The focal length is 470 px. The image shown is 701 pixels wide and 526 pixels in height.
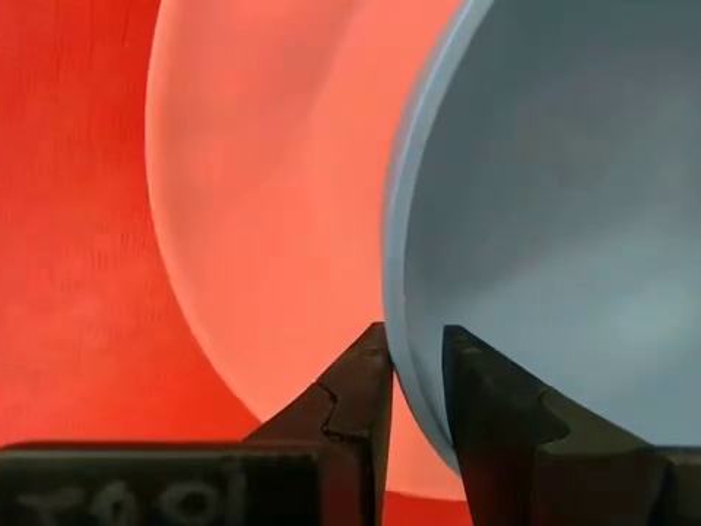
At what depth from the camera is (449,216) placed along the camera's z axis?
10.9 cm

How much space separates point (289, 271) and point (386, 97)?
0.06 metres

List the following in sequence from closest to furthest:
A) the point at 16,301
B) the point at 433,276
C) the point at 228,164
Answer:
the point at 433,276 → the point at 228,164 → the point at 16,301

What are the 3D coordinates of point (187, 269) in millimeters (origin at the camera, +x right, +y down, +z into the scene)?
(-45, 2, 135)

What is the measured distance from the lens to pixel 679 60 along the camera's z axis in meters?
0.11

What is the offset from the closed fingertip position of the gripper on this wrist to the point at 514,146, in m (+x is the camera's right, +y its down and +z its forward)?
(0.022, -0.047, 0.001)

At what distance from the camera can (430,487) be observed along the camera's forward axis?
0.17 meters

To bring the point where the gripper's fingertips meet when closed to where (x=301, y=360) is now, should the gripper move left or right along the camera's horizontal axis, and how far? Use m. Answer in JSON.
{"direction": "left", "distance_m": 0.033}

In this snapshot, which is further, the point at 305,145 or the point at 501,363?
the point at 305,145

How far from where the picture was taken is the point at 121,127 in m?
0.14

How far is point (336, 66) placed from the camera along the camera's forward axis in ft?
0.44

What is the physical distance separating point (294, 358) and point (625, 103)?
0.392ft

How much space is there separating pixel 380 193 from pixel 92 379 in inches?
4.59

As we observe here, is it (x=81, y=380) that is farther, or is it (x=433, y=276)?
(x=81, y=380)

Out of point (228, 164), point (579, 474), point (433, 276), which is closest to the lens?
point (579, 474)

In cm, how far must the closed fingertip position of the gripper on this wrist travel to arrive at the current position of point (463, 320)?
1.7

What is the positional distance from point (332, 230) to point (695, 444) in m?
0.12

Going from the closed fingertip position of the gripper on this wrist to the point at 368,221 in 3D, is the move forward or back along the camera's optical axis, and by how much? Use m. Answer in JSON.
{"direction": "forward", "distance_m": 0.047}

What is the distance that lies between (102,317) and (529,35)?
0.486ft

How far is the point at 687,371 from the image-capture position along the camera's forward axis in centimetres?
13.0

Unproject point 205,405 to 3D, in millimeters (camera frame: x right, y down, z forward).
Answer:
(-53, 52, 176)

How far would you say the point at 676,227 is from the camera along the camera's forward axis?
0.13 metres

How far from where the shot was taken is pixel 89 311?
157mm

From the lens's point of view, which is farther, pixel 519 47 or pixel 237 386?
pixel 237 386

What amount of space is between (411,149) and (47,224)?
12.1cm

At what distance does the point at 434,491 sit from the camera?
0.17 meters

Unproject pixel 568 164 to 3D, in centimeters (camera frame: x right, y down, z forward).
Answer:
(5.6, -2.5, 11.7)
